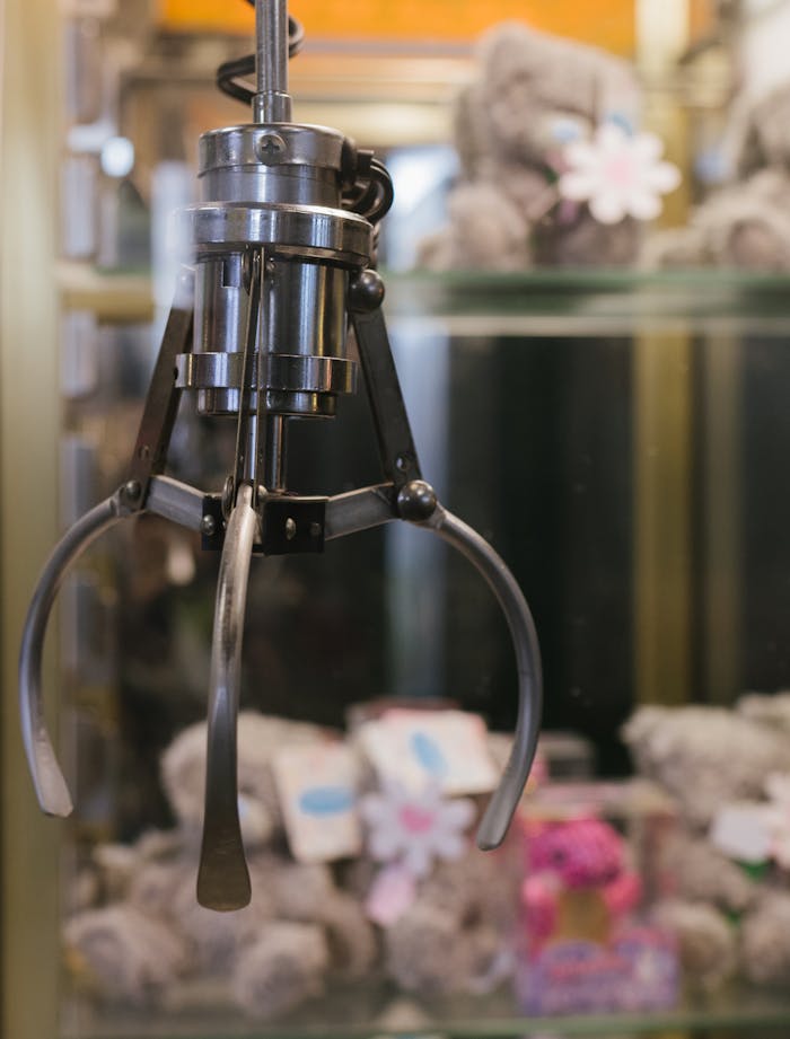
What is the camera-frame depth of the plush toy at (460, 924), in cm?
79.4
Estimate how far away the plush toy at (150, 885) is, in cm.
78.8
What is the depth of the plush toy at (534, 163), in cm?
84.5
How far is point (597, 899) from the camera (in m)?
0.793
